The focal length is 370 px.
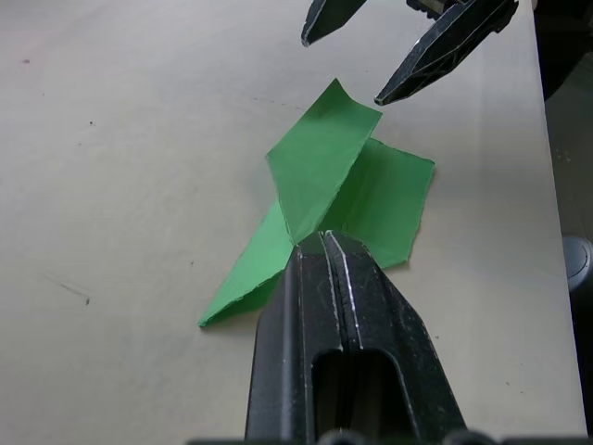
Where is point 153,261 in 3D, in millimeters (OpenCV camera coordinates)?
(-62, 17, 156)

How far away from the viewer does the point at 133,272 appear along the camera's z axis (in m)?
0.152

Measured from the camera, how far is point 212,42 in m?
0.244

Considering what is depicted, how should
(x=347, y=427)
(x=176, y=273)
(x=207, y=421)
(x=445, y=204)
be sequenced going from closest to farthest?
(x=347, y=427), (x=207, y=421), (x=176, y=273), (x=445, y=204)

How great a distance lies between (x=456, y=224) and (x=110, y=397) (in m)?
0.171

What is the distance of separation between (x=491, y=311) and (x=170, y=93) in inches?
8.15

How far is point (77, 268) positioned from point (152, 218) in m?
0.037

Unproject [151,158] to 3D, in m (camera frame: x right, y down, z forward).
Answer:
(-0.075, -0.033, 0.188)

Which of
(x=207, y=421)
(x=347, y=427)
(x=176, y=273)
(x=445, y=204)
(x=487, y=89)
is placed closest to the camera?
(x=347, y=427)

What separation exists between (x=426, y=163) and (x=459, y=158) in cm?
2.2

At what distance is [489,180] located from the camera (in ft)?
0.687

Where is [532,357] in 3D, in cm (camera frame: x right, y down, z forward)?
(10.2, 5.9, 15.6)

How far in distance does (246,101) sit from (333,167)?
3.22 inches

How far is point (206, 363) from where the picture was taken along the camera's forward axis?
0.134 m

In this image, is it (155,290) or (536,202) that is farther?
(536,202)

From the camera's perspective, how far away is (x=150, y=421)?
121 mm

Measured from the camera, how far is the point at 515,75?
280 mm

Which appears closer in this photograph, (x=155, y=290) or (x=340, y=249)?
(x=340, y=249)

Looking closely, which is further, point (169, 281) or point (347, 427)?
point (169, 281)

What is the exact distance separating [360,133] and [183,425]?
155 mm

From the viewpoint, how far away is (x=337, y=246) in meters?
0.079

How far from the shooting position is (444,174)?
20.8 cm

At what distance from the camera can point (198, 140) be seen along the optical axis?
20.0cm
